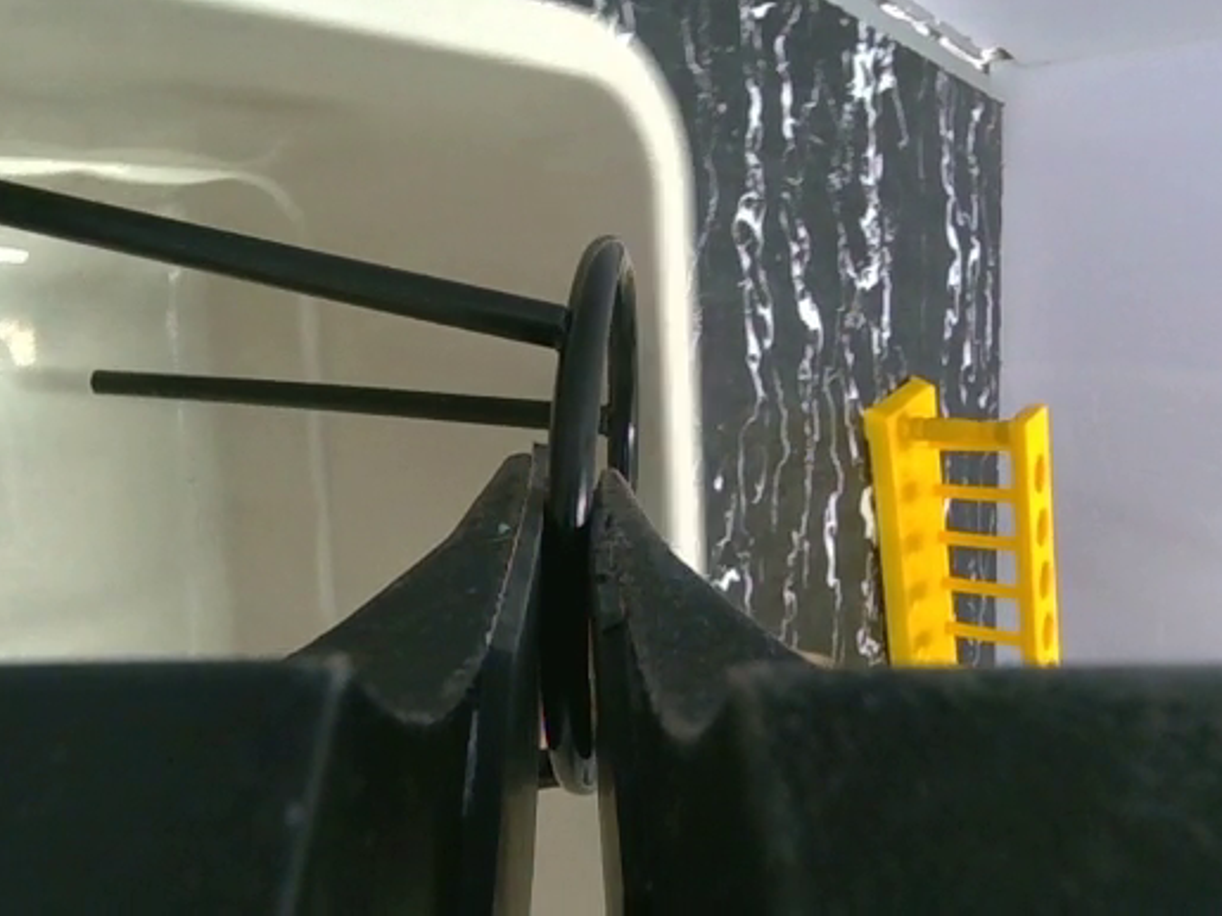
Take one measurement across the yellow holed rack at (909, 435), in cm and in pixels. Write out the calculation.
Actual size ≈ 9.7 cm
Edge pixels: (879, 527), (1052, 518)
Size in the image = √((1052 - 879)² + (527 - 518)²) = 173 px
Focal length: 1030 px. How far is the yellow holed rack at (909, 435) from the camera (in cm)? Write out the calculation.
Distance from the camera = focal length · actual size / size in the image = 1030 · 9.7 / 173 = 57.8 cm
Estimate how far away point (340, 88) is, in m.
0.171
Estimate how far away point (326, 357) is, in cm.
25.6
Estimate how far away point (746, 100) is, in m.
0.499
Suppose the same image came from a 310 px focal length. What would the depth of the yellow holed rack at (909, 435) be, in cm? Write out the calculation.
Distance from the camera = focal length · actual size / size in the image = 310 · 9.7 / 173 = 17.4 cm
